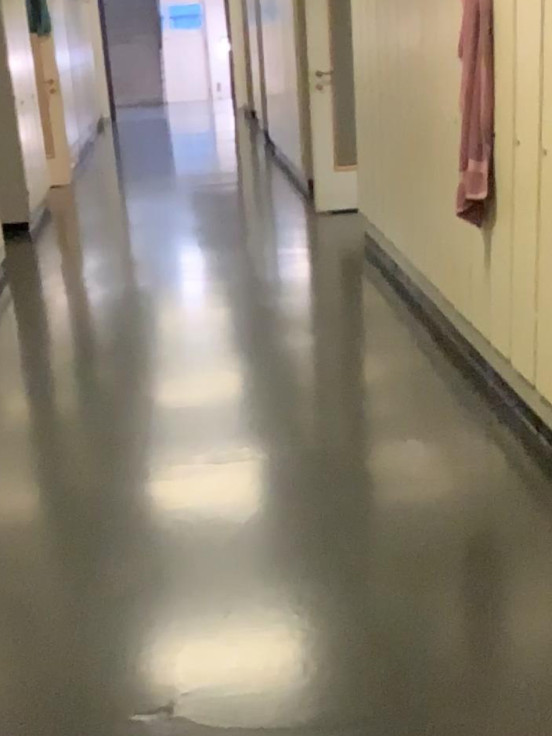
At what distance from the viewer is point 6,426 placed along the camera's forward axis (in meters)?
4.77

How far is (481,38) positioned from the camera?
15.2ft

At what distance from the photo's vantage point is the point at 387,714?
104 inches

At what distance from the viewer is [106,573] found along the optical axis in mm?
3424

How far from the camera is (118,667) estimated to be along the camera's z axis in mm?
2908

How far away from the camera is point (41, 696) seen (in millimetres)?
2800

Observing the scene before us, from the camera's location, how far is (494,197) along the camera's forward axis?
4556 millimetres

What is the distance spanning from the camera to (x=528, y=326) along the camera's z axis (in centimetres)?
419

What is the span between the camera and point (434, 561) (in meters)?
3.35
